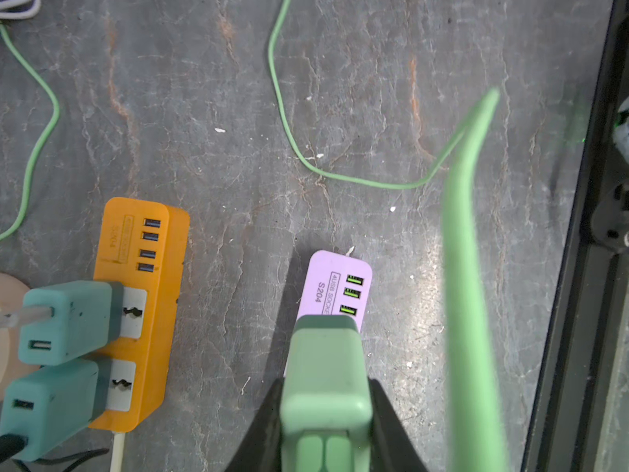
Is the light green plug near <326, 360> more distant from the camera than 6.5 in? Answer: No.
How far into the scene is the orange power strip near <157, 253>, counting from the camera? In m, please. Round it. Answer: I'd estimate 0.20 m.
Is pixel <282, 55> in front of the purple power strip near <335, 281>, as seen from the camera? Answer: No.
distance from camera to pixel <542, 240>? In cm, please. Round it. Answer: Roughly 22 cm.
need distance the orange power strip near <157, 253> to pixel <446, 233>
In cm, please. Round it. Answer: It's about 23 cm.
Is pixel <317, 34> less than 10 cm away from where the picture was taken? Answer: No.
